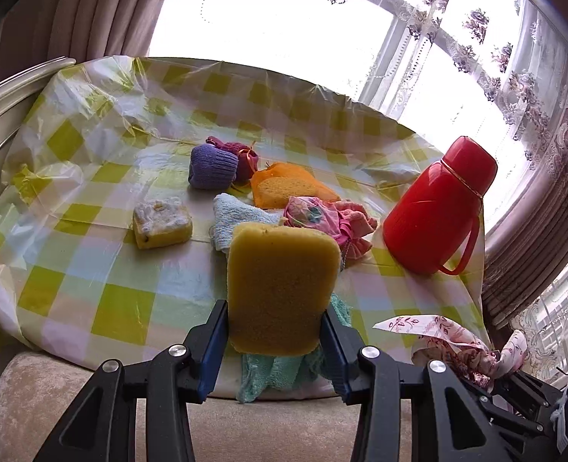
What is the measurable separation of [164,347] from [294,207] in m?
0.176

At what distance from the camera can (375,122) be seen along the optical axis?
1.896 feet

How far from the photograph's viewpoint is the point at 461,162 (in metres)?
0.260

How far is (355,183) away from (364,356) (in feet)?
1.595

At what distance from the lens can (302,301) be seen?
10.2 centimetres

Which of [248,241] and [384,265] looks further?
[384,265]

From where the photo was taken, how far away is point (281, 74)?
0.503 m

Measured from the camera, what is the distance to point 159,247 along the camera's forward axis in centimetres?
23.0

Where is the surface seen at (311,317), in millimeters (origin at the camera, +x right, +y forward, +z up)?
(13, 104, -40)

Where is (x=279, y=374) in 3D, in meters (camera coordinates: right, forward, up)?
(-0.002, 0.159, -0.111)

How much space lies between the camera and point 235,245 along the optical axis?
0.094 metres

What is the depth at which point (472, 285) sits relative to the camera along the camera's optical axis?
36.1cm

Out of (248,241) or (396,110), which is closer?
(248,241)

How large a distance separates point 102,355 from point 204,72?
0.585 meters

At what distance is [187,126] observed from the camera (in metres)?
0.436

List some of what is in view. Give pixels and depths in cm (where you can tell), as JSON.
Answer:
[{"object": "table", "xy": [86, 249], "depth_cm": 19.5}, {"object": "purple knit roll", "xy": [212, 168], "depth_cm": 30.0}, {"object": "orange mesh bag", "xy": [288, 188]}, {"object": "yellow sponge", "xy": [281, 283], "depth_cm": 9.9}]

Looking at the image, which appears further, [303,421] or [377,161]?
[377,161]

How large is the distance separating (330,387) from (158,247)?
0.748ft
